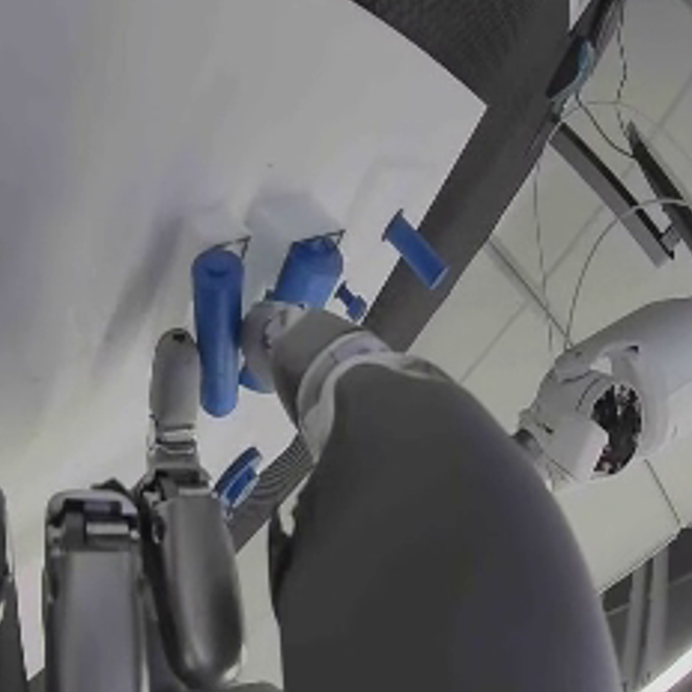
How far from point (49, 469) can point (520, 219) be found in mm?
1462

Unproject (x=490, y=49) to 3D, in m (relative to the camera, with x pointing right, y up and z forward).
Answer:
(0.104, 0.164, 0.253)

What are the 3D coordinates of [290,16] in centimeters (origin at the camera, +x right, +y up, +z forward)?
(-1.2, 7.7, 10.4)

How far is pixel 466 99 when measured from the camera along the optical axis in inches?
10.42

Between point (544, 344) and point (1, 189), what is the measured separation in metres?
1.507

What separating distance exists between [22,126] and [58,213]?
0.82 inches

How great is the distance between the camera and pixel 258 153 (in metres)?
0.128

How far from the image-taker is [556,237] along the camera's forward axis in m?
1.290

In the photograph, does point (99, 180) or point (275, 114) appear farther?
point (275, 114)

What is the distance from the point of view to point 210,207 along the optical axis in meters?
0.123

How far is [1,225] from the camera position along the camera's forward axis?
63 mm

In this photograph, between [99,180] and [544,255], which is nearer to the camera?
[99,180]

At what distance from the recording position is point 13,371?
0.083 m

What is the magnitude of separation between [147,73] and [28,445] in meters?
0.100

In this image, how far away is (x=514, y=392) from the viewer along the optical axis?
55.19 inches

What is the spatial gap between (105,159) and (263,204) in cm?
7.1

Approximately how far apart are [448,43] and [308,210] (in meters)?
0.118

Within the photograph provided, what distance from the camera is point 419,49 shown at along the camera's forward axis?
0.177 meters

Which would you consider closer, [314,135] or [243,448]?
[314,135]

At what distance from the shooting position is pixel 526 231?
4.386 feet

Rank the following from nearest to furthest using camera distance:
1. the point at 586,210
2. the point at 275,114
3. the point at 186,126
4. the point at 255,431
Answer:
the point at 186,126, the point at 275,114, the point at 255,431, the point at 586,210

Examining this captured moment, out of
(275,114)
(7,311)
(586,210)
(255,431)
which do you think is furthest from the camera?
(586,210)

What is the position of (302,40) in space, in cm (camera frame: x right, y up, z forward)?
(-0.9, 7.6, 11.4)
